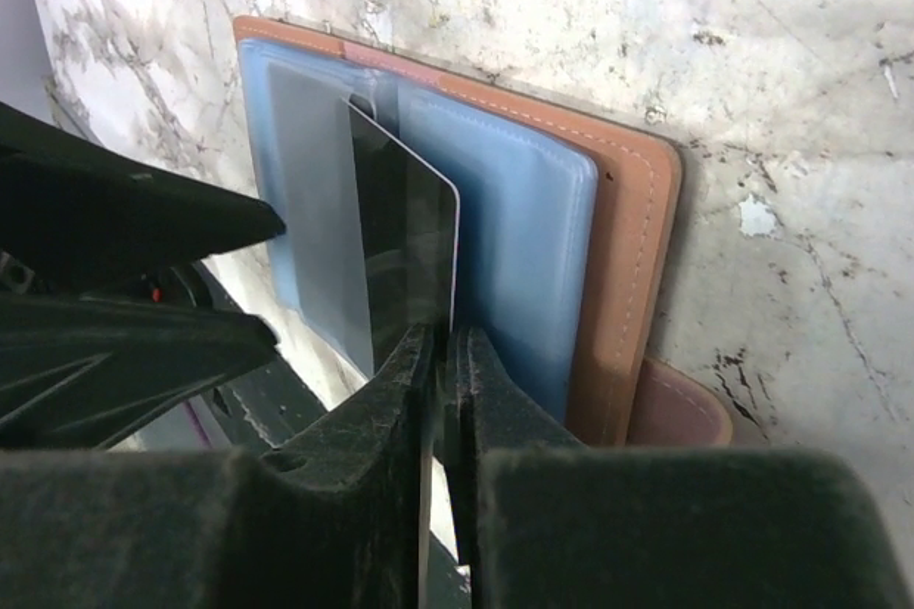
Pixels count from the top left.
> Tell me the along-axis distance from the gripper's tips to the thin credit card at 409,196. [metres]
0.021 metres
